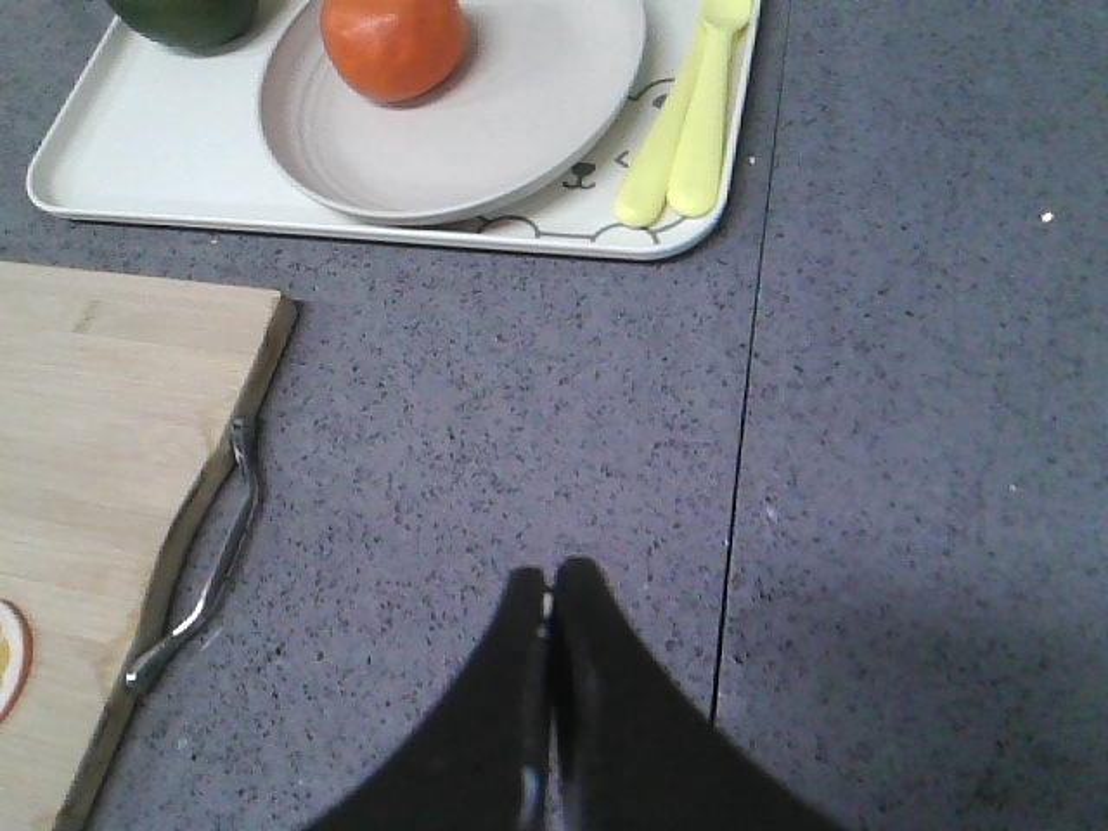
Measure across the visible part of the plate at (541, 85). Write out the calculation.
True span ≈ 18.4 cm
Edge pixels: (258, 112), (618, 112)
Apparent span = 618 - 258 = 360 px
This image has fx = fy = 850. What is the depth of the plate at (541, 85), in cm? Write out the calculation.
Depth = focal length * true span / apparent span = 850 * 18.4 / 360 = 43.4 cm
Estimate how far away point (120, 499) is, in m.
0.36
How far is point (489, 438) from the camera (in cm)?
35.8
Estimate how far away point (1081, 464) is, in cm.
30.8
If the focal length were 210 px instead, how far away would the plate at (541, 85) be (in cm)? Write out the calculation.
Depth = focal length * true span / apparent span = 210 * 18.4 / 360 = 10.7 cm
